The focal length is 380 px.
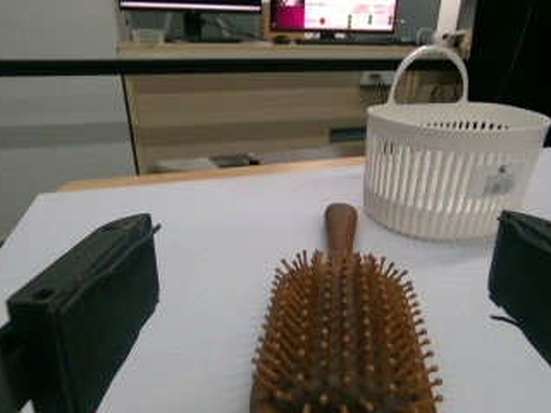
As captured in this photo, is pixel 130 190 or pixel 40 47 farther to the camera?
pixel 40 47

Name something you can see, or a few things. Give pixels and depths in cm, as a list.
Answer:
- hairbrush [341, 331]: 17.6 cm
- basket [451, 167]: 29.0 cm

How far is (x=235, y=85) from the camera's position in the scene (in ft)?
4.689

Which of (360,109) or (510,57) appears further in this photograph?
(360,109)

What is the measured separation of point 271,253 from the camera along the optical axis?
0.309 m

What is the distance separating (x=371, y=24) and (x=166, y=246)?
5.966 feet

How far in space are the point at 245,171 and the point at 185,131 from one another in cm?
98.7

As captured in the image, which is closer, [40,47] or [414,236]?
[414,236]

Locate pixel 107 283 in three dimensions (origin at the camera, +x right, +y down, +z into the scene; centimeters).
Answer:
(-3.2, 1.5, 7.2)

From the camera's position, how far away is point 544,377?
0.641 feet

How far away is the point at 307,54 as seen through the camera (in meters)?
1.407

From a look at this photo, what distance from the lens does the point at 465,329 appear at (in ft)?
0.748

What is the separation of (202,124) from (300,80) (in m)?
0.429

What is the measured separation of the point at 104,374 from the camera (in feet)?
0.232

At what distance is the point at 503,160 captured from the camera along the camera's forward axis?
289mm

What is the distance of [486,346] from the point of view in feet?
0.707

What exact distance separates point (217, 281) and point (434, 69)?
51.78 inches

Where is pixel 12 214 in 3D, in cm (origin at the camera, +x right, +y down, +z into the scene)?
(-95.0, 2.8, 136.8)
